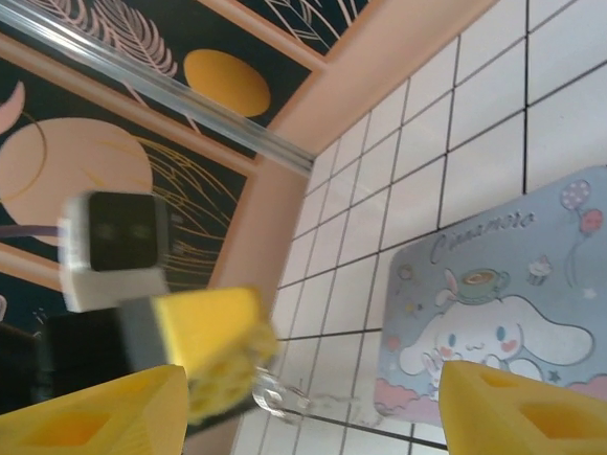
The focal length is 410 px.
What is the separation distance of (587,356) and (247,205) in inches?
29.45

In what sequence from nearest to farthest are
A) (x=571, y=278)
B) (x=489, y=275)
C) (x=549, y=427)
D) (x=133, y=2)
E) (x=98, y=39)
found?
(x=549, y=427) → (x=571, y=278) → (x=489, y=275) → (x=133, y=2) → (x=98, y=39)

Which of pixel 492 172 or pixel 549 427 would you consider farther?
pixel 492 172

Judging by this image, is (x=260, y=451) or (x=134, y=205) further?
(x=260, y=451)

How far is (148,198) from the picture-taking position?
22.0 cm

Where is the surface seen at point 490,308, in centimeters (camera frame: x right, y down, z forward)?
(10.7, 4.6, 23.5)

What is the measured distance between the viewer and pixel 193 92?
0.859 metres

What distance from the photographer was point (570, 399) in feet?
0.230

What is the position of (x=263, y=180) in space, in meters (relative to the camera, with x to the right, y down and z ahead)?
(-0.089, -0.104, 0.915)

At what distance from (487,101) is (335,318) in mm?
313

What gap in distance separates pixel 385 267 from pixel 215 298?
0.358 metres

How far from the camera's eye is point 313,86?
0.762 meters

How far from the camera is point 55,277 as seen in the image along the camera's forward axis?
0.683 m

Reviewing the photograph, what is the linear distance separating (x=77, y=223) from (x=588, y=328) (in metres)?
0.242

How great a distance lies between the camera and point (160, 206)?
8.84 inches

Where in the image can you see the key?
(284,400)

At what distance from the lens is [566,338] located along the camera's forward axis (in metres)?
0.190

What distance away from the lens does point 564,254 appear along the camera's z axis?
207mm
